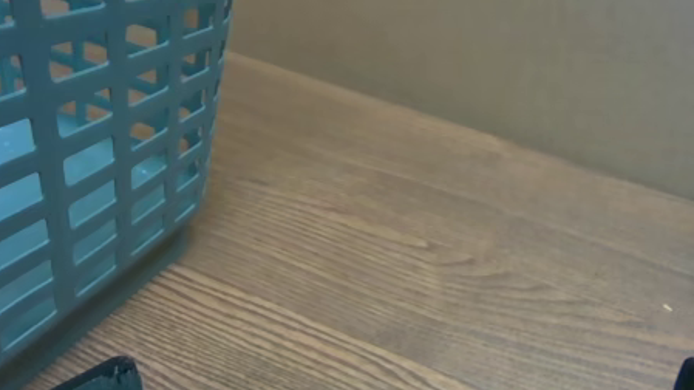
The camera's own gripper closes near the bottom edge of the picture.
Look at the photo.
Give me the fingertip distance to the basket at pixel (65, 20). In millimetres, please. About 170 mm
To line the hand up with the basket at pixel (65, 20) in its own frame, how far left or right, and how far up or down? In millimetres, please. 115 mm left, then 55 mm up
